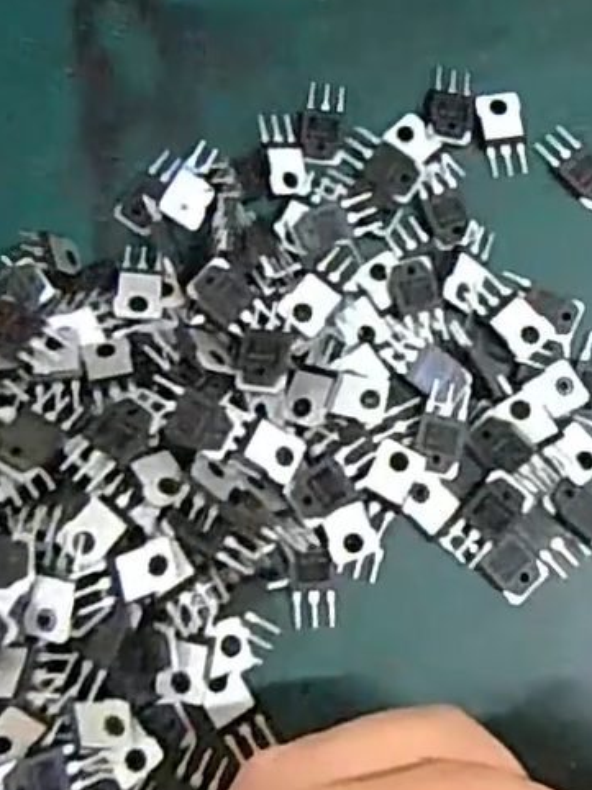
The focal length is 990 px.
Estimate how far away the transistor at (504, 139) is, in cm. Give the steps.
Edges: (497, 92), (508, 176)
Real size ≈ 3.1 cm
Apparent size = √((508 - 497)² + (176 - 92)²) = 85 px
Distance from the camera = focal length × real size / apparent size = 990 × 3.1 / 85 = 36.1 cm
